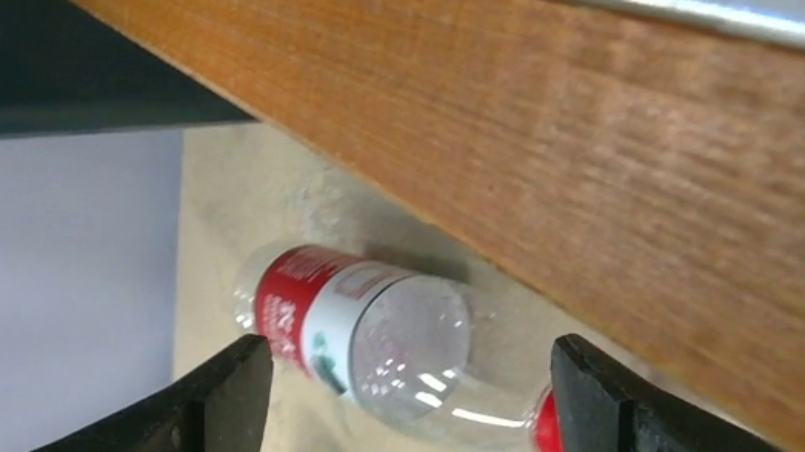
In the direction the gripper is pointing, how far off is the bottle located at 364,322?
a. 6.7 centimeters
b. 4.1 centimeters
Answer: a.
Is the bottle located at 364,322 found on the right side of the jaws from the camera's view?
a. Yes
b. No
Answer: b.
